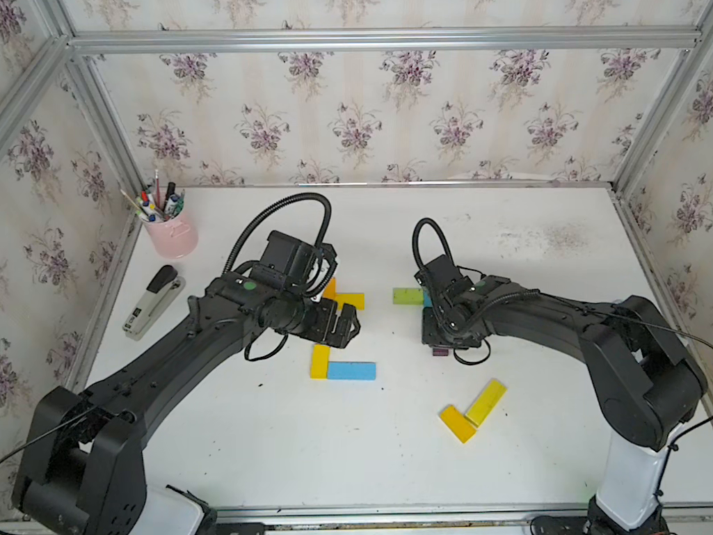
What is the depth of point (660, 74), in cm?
105.2
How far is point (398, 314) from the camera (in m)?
1.013
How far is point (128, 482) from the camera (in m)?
0.434
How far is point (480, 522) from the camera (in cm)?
78.8
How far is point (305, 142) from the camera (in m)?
1.189
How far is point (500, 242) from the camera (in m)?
1.138
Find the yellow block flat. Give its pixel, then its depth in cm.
(319, 354), 95.8 cm
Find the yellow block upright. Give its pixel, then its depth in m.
(358, 300), 1.039 m
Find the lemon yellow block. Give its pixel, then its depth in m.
(484, 407), 0.883 m
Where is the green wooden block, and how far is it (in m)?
(401, 296), 1.022 m
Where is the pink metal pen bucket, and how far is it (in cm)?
(177, 237), 104.8 cm
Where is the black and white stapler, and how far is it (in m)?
(161, 291), 0.993 m
